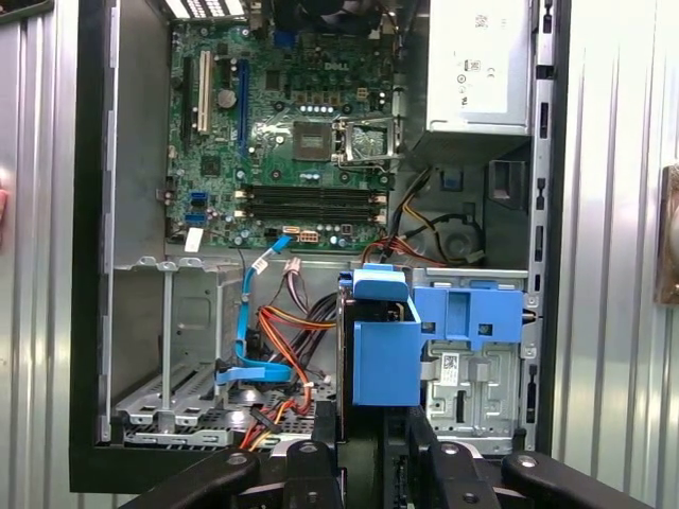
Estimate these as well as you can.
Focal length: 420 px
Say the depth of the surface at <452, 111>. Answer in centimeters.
Roughly 31.8 cm.
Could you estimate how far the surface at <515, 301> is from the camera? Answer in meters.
0.308 m, roughly.
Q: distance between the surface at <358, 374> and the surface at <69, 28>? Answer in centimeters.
55.6 cm or so.
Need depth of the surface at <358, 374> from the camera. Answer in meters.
Approximately 0.124 m.
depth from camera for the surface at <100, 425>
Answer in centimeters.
About 30.9 cm.
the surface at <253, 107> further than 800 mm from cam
nope
